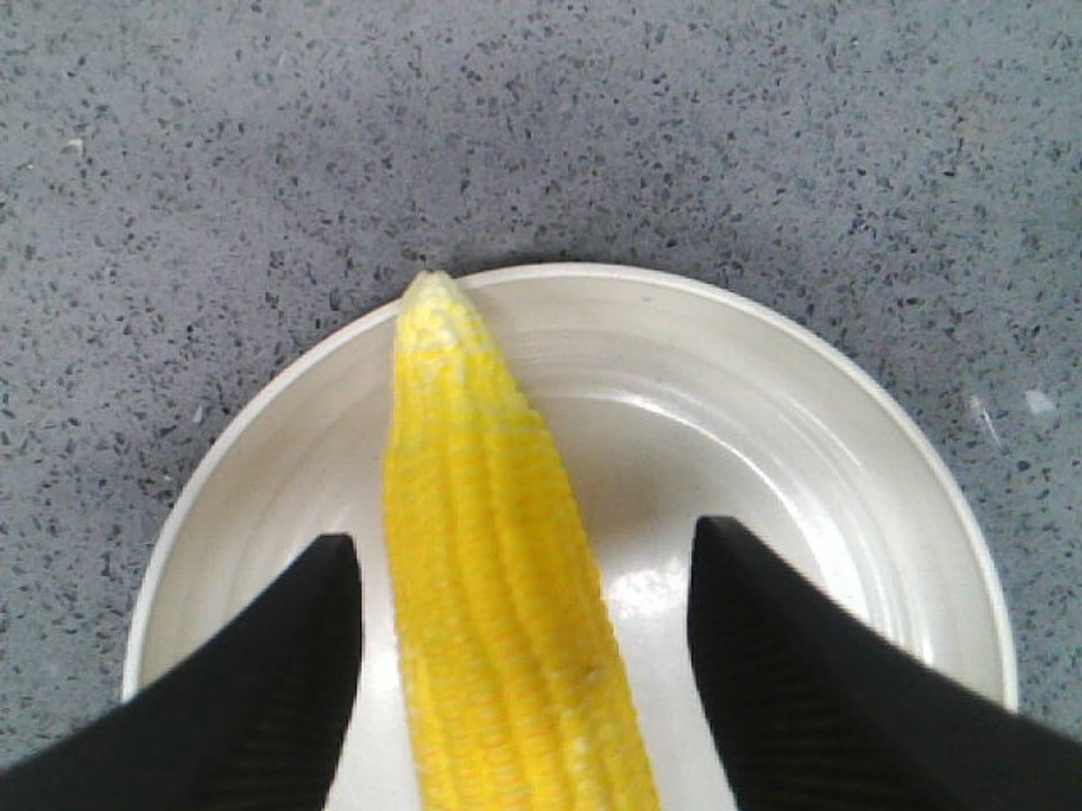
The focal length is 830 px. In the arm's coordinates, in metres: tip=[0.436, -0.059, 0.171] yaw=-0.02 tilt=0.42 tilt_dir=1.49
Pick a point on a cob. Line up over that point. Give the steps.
Cob: at (519, 708)
Spot straight below the gripper: (516, 536)
Error right in the picture ≈ 0.002 m
Error up in the picture ≈ -0.029 m
Picture right, in the arm's axes = (cos(yaw), sin(yaw)) = (cos(-0.02), sin(-0.02)) = (1.000, -0.020)
Picture up, in the arm's axes = (-sin(yaw), cos(yaw)) = (0.020, 1.000)
Move = error right * picture right + error up * picture up = 0.002 * (1.000, -0.020) + (-0.029) * (0.020, 1.000) = (0.001, -0.029) m
Target = tip + move = (0.436, -0.059) + (0.001, -0.029) = (0.437, -0.088) m
Length of the move = sqrt(0.001^2 + (-0.029)^2) = 0.029 m
Already lined up (within 0.02 m)? 0.029 >= 0.02, so no
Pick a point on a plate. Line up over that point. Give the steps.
Plate: at (688, 404)
Spot straight below the gripper: (516, 536)
Error right in the picture ≈ 0.045 m
Error up in the picture ≈ 0.025 m
Picture right, in the arm's axes = (cos(yaw), sin(yaw)) = (cos(-0.02), sin(-0.02)) = (1.000, -0.020)
Picture up, in the arm's axes = (-sin(yaw), cos(yaw)) = (0.020, 1.000)
Move = error right * picture right + error up * picture up = 0.045 * (1.000, -0.020) + 0.025 * (0.020, 1.000) = (0.045, 0.024) m
Target = tip + move = (0.436, -0.059) + (0.045, 0.024) = (0.481, -0.035) m
Length of the move = sqrt(0.045^2 + 0.024^2) = 0.051 m
Already lined up (within 0.02 m)? 0.051 >= 0.02, so no
